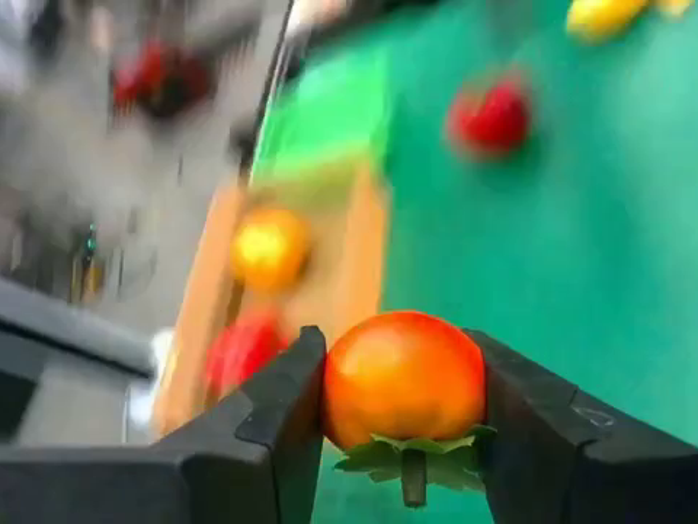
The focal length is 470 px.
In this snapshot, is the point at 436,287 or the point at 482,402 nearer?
the point at 482,402

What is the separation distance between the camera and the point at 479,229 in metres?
0.39

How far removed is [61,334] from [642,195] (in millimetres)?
1705

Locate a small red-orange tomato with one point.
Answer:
(406, 382)

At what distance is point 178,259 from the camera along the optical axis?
2162 millimetres

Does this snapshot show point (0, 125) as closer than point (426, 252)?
No

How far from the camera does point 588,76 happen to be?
0.41m

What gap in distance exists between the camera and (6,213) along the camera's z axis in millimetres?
3201

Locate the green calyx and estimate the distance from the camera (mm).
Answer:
(412, 454), 78 mm

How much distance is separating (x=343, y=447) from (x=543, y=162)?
36.5cm

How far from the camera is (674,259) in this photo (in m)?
0.30

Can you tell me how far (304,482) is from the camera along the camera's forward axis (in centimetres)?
7.8

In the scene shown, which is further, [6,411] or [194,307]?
[6,411]

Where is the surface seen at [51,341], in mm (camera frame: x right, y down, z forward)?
(-971, 259, 1528)

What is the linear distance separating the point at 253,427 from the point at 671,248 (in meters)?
0.34

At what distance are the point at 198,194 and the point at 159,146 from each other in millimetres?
724

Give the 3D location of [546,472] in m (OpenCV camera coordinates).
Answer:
(0.028, 0.030, 0.065)

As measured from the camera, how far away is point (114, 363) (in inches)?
66.81

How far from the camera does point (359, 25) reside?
2.078 ft
